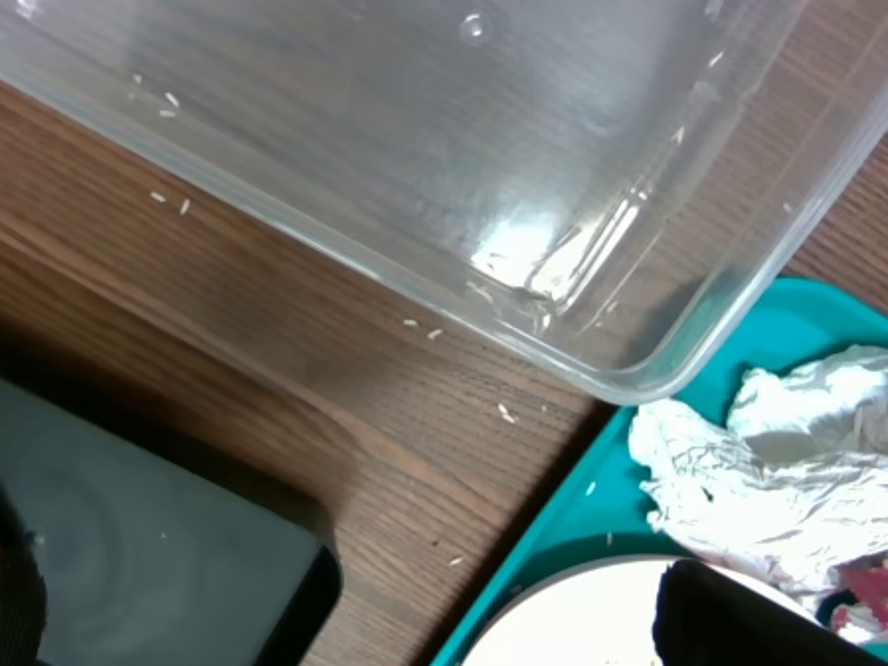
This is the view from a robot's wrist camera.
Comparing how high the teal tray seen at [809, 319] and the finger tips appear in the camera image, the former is higher.
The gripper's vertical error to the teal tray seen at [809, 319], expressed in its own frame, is 3.0 cm down.
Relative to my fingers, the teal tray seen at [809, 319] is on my right.
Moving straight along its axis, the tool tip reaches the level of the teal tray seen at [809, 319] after 17.5 cm.
